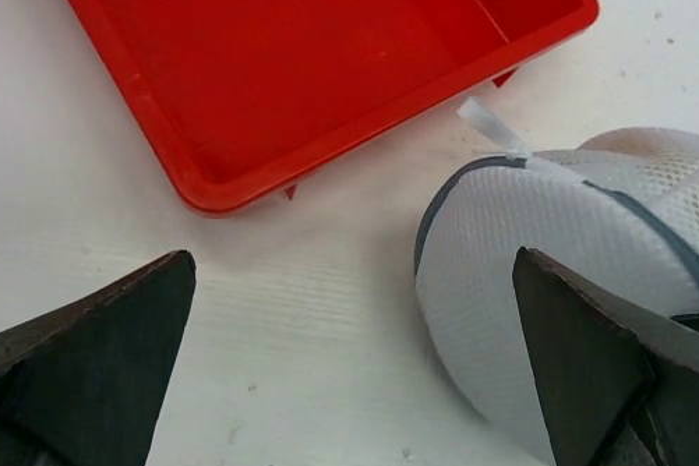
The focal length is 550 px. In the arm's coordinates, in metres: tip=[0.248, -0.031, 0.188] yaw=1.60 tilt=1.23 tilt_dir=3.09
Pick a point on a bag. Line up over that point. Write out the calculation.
Bag: at (606, 233)
Spot straight below the gripper: (301, 325)
Offset right in the image ≈ 0.091 m
Offset up in the image ≈ 0.016 m
Image right, in the arm's axes = (cos(yaw), sin(yaw)) = (cos(1.60), sin(1.60)) = (-0.029, 1.000)
Image up, in the arm's axes = (-sin(yaw), cos(yaw)) = (-1.000, -0.029)
Move = offset right × image right + offset up × image up = 0.091 × (-0.029, 1.000) + 0.016 × (-1.000, -0.029) = (-0.019, 0.091) m
Target = tip + move = (0.248, -0.031) + (-0.019, 0.091) = (0.229, 0.060) m
Distance to move = √((-0.019)² + 0.091²) = 0.093 m
Lined up already (within 0.02 m)? 0.093 ≥ 0.02, so no
